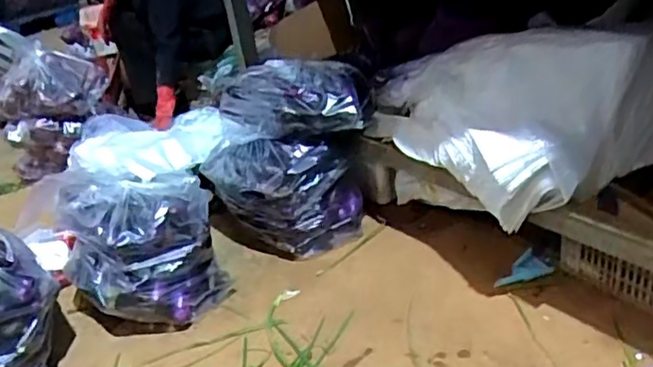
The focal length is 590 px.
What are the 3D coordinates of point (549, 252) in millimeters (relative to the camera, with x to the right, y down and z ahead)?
(498, 155, 1319)

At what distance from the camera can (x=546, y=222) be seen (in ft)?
3.534

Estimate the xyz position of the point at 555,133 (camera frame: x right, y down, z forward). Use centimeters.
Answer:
(39.1, -8.4, 102.2)

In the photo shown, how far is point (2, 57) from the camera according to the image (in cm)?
250.5

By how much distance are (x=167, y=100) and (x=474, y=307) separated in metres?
1.429

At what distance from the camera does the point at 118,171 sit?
1.452m

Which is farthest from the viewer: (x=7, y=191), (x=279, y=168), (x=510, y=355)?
(x=7, y=191)

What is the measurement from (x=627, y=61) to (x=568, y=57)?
0.133 metres

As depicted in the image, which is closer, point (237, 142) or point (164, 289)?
point (164, 289)

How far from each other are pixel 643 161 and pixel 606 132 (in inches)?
5.74

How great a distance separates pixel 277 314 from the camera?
130.7 centimetres

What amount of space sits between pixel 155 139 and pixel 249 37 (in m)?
0.483

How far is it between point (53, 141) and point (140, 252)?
940 mm

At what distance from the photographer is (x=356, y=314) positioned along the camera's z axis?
124.3 centimetres

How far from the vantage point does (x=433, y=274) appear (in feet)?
4.432

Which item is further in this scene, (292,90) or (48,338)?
(292,90)

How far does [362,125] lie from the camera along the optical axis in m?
1.398

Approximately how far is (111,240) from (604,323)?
0.999 m

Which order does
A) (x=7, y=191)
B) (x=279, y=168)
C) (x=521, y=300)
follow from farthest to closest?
(x=7, y=191) > (x=279, y=168) > (x=521, y=300)

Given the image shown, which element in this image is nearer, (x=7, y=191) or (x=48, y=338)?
(x=48, y=338)

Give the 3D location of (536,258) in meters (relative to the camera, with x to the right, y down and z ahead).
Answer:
(0.466, 0.169, 1.310)

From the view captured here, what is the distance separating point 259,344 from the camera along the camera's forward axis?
1.224m

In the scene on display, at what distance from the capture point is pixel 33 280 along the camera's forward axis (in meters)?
1.188
